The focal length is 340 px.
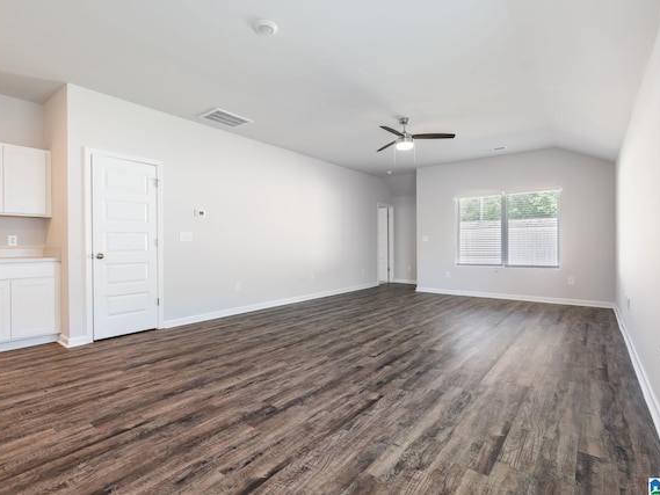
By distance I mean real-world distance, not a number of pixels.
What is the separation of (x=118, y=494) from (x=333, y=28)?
3.26m

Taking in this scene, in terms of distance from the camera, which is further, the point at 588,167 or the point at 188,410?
the point at 588,167

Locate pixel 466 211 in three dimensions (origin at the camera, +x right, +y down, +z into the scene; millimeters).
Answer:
(2911, -769, 7401)

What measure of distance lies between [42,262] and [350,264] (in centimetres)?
573

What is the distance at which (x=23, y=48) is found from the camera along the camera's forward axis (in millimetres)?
2997

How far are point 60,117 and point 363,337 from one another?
4.29 meters

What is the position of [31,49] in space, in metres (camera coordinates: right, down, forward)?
(-2.69, -1.79, 3.02)

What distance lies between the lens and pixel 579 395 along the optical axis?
8.39 feet

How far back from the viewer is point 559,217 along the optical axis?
6373 mm

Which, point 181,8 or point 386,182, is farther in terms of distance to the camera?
point 386,182

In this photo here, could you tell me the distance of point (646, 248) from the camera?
272cm

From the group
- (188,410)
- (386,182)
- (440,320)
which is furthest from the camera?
(386,182)

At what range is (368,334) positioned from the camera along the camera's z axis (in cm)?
422

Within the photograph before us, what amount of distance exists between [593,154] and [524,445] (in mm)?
5884

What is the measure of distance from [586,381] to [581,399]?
0.41m

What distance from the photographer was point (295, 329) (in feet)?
14.5

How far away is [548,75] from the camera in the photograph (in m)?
3.41

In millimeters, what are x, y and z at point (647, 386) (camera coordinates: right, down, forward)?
(2290, 1005, 2537)

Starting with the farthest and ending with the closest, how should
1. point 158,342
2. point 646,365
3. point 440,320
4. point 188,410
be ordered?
1. point 440,320
2. point 158,342
3. point 646,365
4. point 188,410

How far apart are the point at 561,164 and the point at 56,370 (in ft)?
25.9

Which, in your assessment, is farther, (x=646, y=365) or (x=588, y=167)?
(x=588, y=167)

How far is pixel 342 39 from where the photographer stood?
2.91 metres

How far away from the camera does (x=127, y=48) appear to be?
9.92 feet
